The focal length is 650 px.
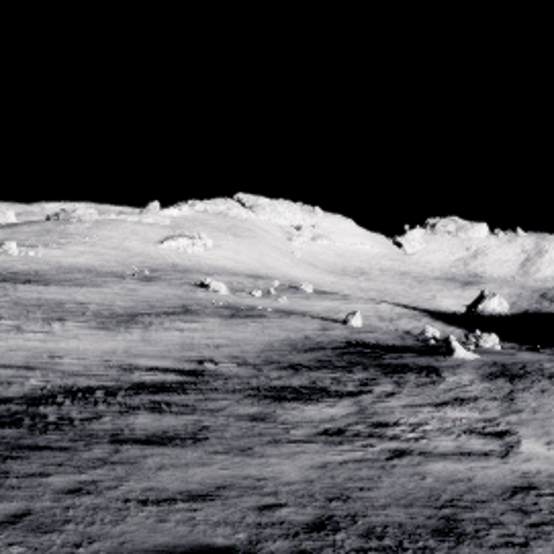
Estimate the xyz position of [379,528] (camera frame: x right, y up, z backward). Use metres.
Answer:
(1.68, -4.20, -10.60)

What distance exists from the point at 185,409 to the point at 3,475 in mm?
8046

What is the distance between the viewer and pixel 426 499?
12.7 m

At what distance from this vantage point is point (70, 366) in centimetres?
2335

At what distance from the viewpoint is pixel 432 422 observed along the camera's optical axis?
814 inches

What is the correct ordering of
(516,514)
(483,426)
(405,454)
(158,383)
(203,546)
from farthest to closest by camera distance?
(158,383) → (483,426) → (405,454) → (516,514) → (203,546)

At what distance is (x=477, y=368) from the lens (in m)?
30.5

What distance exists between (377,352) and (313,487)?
78.5ft

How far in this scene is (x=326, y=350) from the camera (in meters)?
36.1

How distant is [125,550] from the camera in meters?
8.42

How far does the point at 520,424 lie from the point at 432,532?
1194 centimetres

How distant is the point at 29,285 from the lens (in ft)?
175

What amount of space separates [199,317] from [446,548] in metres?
35.0

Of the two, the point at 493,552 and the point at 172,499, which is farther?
the point at 172,499

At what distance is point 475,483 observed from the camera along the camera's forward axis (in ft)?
47.6

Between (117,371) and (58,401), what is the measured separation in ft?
19.4

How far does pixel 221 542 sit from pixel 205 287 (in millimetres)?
64912

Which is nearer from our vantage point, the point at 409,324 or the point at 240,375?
the point at 240,375

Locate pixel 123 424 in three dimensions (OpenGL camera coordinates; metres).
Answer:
(-3.88, -3.79, -16.18)

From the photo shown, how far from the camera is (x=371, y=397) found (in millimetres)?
24018

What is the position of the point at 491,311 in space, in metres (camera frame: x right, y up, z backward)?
(23.33, -4.18, -72.01)

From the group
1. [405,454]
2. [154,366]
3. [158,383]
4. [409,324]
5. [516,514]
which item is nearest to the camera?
[516,514]

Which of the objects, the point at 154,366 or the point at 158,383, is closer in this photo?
the point at 158,383
